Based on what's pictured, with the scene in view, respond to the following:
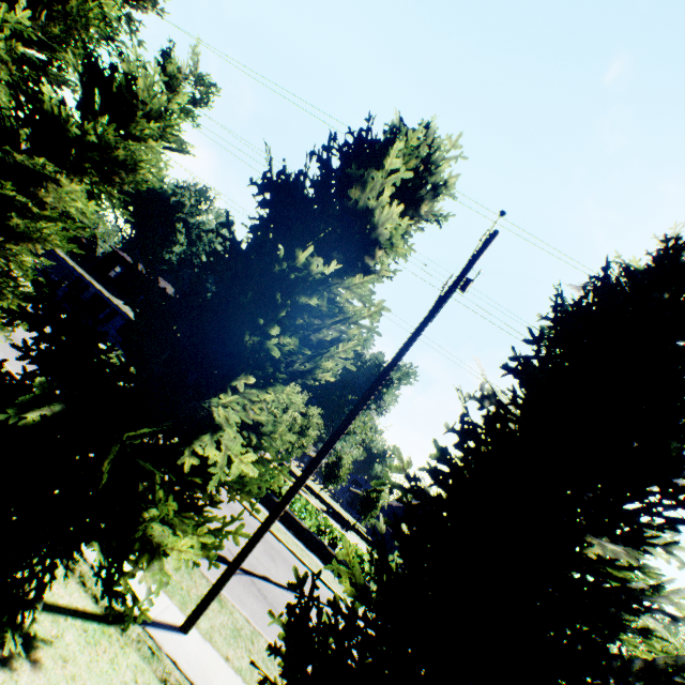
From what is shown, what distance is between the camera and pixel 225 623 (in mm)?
7578

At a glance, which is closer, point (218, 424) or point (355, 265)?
point (218, 424)

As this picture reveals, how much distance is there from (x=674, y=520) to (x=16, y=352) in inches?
702

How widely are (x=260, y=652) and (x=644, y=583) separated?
299 inches

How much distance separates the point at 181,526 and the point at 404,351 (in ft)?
19.2

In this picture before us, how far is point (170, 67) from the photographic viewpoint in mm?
7609

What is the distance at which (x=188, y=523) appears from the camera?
4.48 meters

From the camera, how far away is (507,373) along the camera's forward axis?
5695 millimetres

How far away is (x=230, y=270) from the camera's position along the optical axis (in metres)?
5.30

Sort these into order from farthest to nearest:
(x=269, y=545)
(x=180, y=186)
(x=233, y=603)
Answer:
(x=180, y=186)
(x=269, y=545)
(x=233, y=603)

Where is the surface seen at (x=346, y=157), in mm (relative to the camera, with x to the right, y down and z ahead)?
(72, -3525, 6539)

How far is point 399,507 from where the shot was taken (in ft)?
202

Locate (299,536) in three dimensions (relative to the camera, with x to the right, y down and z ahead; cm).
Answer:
(-252, 1131, 1994)

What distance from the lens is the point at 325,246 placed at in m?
5.68

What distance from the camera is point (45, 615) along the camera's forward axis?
4.82 m

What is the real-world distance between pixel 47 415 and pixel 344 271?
14.8ft

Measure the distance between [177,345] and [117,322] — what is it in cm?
3702

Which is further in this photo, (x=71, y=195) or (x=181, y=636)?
(x=71, y=195)

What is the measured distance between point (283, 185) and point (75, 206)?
17.6 feet

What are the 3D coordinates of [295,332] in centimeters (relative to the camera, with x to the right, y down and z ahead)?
(-73, -16, 538)

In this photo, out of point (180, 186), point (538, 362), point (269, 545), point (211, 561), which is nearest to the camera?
point (211, 561)

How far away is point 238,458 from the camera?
4391mm
